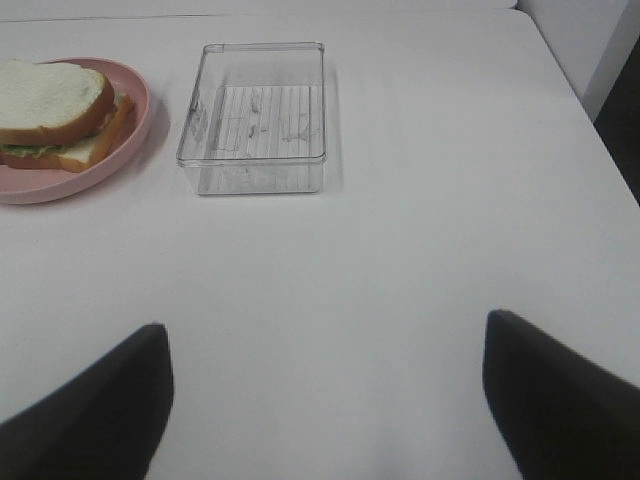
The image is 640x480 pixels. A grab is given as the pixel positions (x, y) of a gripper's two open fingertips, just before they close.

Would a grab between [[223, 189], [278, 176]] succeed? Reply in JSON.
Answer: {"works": false, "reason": "too_narrow"}

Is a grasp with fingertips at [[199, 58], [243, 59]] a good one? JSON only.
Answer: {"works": false, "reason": "finger_hits_object"}

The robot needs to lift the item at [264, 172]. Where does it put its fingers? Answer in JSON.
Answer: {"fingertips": [[172, 123], [223, 125]]}

